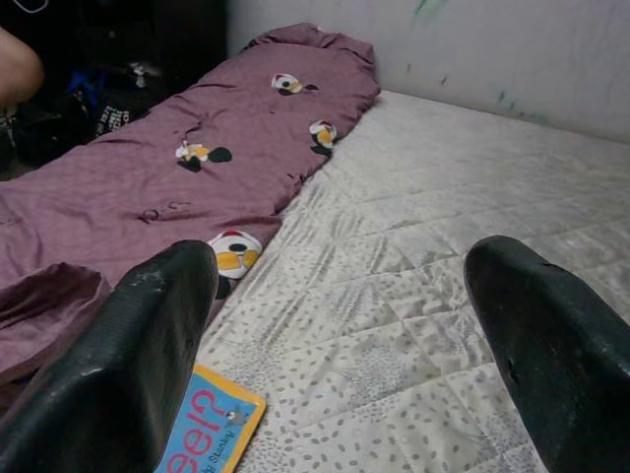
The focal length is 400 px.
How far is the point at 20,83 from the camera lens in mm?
1018

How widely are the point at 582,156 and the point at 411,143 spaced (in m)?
0.481

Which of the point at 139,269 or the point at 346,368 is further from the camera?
the point at 346,368

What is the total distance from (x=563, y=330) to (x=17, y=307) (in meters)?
0.532

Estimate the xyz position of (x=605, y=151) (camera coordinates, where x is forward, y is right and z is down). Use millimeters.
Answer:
(1116, 814, -246)

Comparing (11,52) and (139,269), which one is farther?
(11,52)

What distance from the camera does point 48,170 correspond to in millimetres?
747

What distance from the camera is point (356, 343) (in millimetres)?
521

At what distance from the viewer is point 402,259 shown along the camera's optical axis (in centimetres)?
66.0

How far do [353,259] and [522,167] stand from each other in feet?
1.957

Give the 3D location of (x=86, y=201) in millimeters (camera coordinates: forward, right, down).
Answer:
(675, -395, -62)

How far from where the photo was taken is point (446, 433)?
436 millimetres

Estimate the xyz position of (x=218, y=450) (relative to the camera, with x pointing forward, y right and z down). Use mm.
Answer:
(393, -99, 211)

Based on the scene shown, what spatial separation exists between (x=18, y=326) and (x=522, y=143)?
117.3 cm

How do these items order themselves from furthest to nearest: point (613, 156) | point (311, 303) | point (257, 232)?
point (613, 156) → point (257, 232) → point (311, 303)

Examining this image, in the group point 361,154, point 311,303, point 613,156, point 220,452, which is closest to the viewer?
point 220,452

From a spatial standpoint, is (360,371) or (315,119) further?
(315,119)

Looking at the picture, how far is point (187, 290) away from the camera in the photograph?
0.267 feet

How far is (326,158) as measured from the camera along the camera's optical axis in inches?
35.58

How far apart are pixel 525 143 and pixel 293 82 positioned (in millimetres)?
678

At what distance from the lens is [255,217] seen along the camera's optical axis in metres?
0.670

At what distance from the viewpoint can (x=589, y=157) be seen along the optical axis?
1073 mm

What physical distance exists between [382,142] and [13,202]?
77.7 centimetres
